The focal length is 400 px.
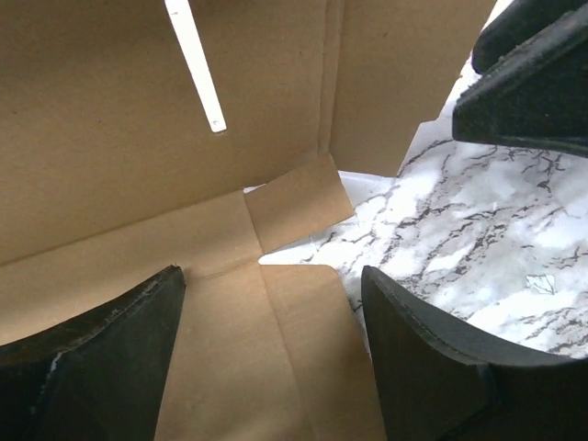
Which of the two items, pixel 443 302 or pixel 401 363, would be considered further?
pixel 443 302

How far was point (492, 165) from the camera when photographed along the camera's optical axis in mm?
171

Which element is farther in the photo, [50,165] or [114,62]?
[50,165]

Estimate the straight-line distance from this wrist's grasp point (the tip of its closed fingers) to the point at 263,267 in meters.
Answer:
0.008

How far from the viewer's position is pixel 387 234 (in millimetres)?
161

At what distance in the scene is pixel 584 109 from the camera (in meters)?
0.102

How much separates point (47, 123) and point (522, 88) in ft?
0.395

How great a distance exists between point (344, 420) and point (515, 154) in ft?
0.430

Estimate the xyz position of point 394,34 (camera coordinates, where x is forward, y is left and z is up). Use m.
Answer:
(0.098, -0.025, 0.046)

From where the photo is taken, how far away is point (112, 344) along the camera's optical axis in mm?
87

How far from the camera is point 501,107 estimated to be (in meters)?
0.110

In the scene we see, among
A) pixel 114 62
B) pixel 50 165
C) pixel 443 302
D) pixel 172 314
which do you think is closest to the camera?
pixel 114 62

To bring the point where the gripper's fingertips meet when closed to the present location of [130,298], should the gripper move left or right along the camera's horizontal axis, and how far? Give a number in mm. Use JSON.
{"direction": "left", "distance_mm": 37}

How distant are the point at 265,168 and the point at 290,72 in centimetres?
5.1

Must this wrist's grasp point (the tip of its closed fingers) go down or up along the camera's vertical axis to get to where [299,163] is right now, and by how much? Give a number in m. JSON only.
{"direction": "up", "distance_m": 0.043}

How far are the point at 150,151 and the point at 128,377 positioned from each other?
0.209 feet

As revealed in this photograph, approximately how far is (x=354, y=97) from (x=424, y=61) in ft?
0.079

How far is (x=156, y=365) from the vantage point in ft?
0.378

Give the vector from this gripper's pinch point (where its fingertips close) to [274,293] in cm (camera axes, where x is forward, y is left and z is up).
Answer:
(0.4, -0.1, -0.8)

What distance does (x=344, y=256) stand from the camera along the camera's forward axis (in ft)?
0.518

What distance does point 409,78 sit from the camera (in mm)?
112

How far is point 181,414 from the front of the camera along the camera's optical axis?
0.139 metres

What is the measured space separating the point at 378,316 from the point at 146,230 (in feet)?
0.316

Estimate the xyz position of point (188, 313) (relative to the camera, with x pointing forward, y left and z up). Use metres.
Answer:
(0.150, 0.040, -0.035)

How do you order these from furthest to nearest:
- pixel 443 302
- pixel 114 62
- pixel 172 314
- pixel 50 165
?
pixel 443 302 → pixel 172 314 → pixel 50 165 → pixel 114 62

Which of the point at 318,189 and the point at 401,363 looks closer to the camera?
the point at 401,363

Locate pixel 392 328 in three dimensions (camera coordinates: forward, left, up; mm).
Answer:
(103, -26, -28)
